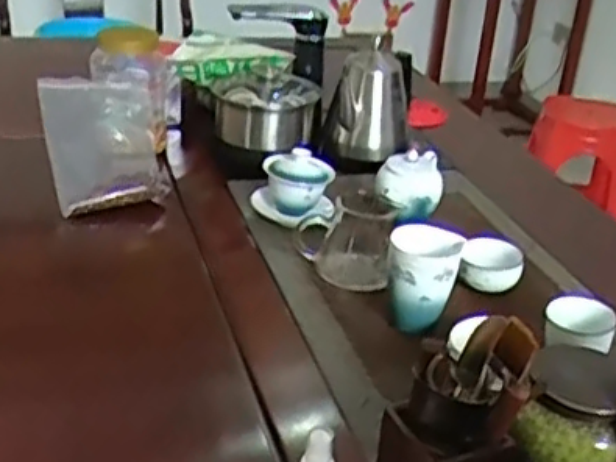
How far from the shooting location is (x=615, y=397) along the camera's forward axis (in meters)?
0.631

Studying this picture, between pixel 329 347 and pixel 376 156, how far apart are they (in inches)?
22.56

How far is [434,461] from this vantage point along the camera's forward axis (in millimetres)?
603

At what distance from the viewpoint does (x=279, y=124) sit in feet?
4.316

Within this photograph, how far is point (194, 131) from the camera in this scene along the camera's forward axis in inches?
56.76

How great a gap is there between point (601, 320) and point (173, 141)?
2.607 ft

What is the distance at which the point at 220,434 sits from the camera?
170.9 centimetres

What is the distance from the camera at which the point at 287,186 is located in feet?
3.776

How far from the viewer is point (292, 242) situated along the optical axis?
1.096 m

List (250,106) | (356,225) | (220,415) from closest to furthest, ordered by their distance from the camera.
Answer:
(356,225) < (250,106) < (220,415)

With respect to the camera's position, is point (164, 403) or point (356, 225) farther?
point (164, 403)

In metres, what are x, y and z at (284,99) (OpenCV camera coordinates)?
(-0.036, -0.203, 1.343)

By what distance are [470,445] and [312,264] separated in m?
0.457

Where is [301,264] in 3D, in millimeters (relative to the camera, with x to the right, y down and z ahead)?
(-7, 41, 1055)

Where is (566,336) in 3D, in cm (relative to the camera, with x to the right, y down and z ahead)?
(27.1, 11.0, 90.6)

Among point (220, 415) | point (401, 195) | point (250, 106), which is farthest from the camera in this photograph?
point (220, 415)

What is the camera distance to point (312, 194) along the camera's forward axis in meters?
1.148

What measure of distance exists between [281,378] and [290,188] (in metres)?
0.366

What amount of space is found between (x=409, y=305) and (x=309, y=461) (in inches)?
14.88

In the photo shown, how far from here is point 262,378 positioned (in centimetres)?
138.2

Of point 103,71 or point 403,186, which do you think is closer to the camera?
point 403,186

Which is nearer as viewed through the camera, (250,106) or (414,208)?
(414,208)

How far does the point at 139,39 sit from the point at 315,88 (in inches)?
11.04
